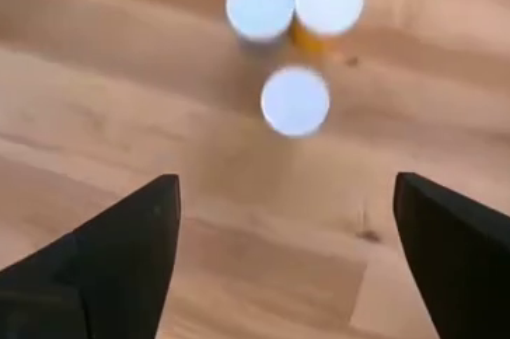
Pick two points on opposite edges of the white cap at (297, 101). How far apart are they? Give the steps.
Physical size ≈ 2.6 cm
Opposite edges: (261, 101), (329, 101)
Apparent size = 329 - 261 = 68 px
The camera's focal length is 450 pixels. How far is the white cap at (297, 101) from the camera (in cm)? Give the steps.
Distance = focal length * physical size / apparent size = 450 * 2.6 / 68 = 17.2 cm
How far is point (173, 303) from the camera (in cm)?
23.9
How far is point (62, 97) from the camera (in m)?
0.242
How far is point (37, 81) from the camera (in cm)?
24.3
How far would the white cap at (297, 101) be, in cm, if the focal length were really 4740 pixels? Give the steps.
Distance = focal length * physical size / apparent size = 4740 * 2.6 / 68 = 181.2 cm
